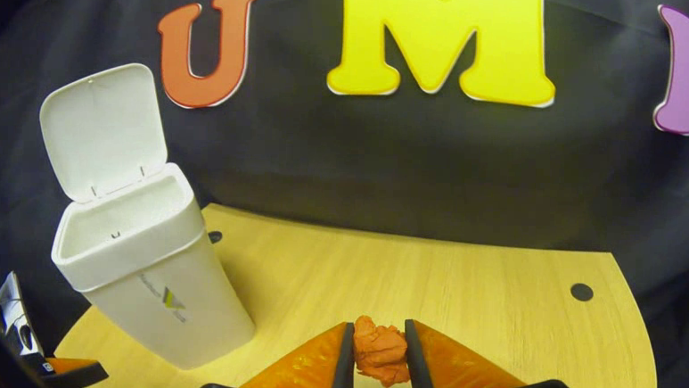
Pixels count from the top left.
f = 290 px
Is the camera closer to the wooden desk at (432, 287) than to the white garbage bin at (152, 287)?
No.
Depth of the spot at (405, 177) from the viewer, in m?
0.509
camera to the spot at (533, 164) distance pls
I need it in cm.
40.0
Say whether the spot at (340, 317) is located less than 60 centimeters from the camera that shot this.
Yes.
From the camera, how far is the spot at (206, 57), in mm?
515
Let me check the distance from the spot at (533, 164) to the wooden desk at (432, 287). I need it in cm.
30.8
